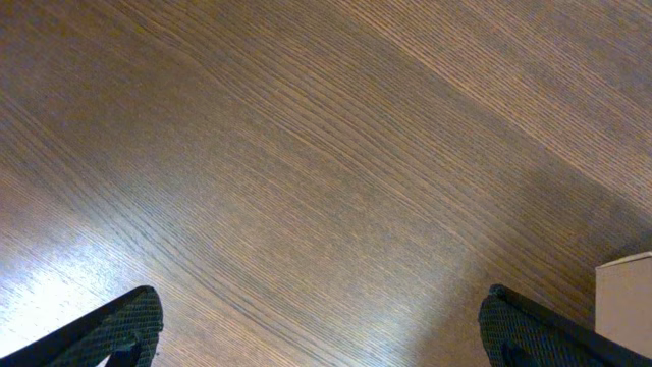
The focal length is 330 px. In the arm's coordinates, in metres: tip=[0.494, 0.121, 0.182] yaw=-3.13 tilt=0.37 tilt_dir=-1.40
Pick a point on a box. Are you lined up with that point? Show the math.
Box: at (623, 276)
Spot straight below the gripper: (339, 202)
Offset right in the picture ≈ 0.207 m
Offset up in the picture ≈ -0.045 m
Picture right, in the arm's axes = (cos(yaw), sin(yaw)) = (cos(-3.13), sin(-3.13)) = (-1.000, -0.012)
Picture up, in the arm's axes = (-sin(yaw), cos(yaw)) = (0.012, -1.000)
Move = offset right × picture right + offset up × picture up = 0.207 × (-1.000, -0.012) + (-0.045) × (0.012, -1.000) = (-0.208, 0.043) m
Goal = tip + move = (0.494, 0.121) + (-0.208, 0.043) = (0.286, 0.164) m
Length of the move = √((-0.208)² + 0.043²) = 0.212 m
Lined up (within 0.02 m)? 0.212 ≥ 0.02, so no
